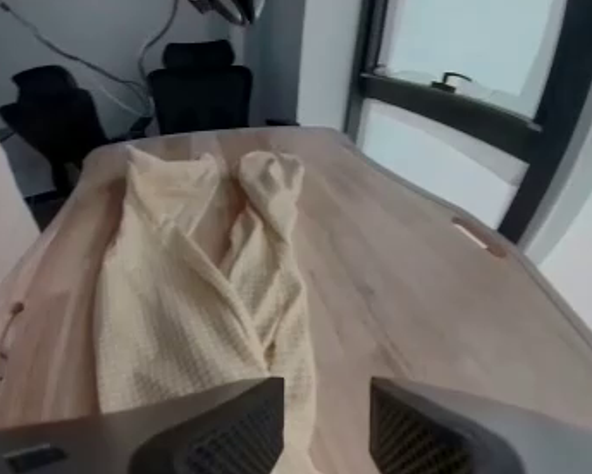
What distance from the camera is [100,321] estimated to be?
217 millimetres

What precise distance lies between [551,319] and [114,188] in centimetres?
76.1

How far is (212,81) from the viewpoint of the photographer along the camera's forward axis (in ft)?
3.76

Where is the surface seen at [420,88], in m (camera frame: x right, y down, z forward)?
(0.437, -0.543, 0.800)

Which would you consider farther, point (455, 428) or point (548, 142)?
point (548, 142)

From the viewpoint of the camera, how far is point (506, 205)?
0.56 meters

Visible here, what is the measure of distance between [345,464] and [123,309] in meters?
0.24

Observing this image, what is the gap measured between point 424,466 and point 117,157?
2.613 ft

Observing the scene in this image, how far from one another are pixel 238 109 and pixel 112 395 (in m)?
1.32

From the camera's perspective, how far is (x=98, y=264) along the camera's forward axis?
0.980 feet

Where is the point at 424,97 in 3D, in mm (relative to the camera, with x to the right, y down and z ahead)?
(445, -505, 795)

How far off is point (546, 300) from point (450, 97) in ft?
2.33

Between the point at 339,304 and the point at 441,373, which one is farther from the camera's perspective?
the point at 339,304

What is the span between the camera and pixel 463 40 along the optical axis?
642 mm

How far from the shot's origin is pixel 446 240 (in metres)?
0.37

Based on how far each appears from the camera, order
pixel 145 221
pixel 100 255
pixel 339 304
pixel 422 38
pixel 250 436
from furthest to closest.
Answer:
pixel 422 38, pixel 145 221, pixel 100 255, pixel 339 304, pixel 250 436

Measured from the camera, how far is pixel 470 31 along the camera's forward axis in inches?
23.87

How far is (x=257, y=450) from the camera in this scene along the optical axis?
0.273 feet

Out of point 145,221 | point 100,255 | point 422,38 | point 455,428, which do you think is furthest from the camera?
point 422,38

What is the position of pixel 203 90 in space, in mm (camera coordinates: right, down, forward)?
(-456, -708, 1153)

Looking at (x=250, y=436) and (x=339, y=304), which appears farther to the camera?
(x=339, y=304)

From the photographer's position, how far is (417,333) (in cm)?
23.3

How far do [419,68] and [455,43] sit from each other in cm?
19.0
